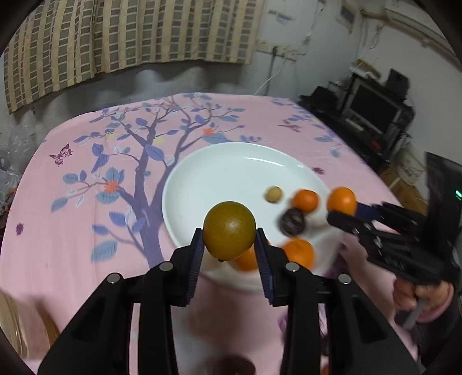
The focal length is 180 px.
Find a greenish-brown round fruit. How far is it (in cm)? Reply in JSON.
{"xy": [229, 230], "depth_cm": 10.9}
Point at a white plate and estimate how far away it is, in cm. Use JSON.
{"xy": [219, 170], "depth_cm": 29.1}
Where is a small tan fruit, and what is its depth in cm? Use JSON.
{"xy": [273, 194], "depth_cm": 25.7}
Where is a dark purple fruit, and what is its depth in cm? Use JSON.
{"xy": [292, 222], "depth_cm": 22.2}
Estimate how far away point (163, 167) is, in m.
0.29
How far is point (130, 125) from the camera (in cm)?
35.6
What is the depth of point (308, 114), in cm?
56.2
